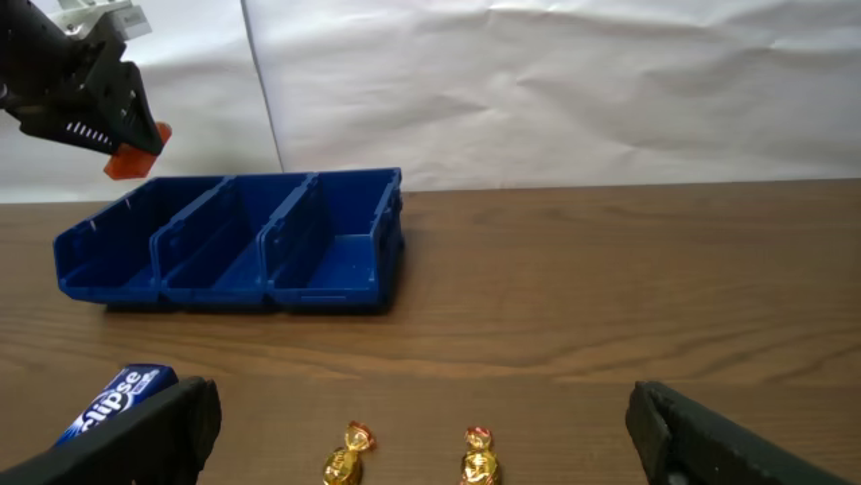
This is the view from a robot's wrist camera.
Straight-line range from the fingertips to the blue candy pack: 0.300 m.
